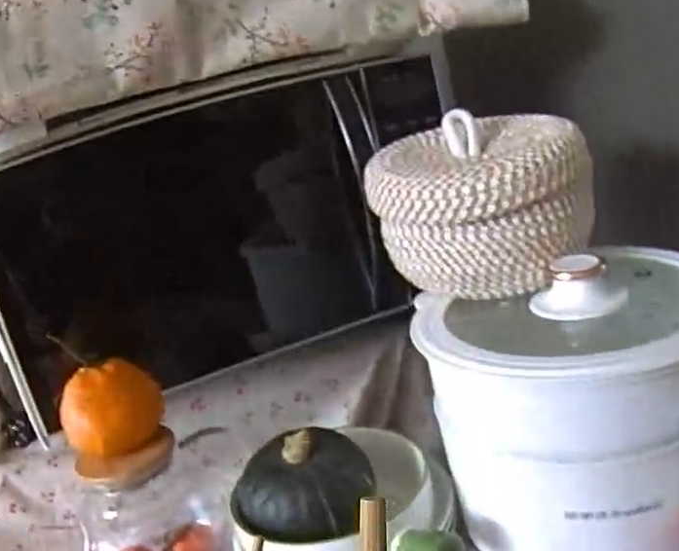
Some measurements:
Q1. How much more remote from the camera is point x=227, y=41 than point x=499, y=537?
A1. Roughly 137 mm.

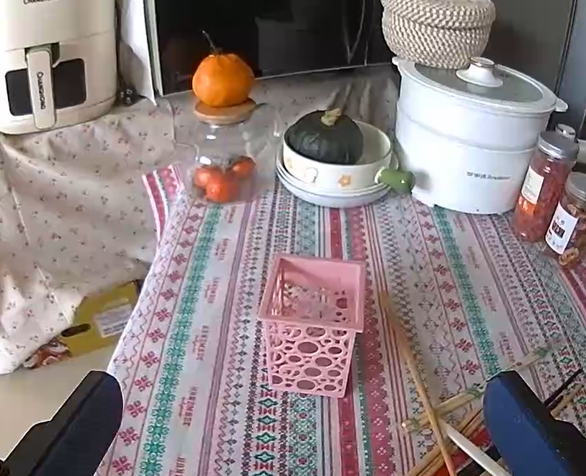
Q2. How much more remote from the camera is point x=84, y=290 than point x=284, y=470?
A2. Roughly 365 mm.

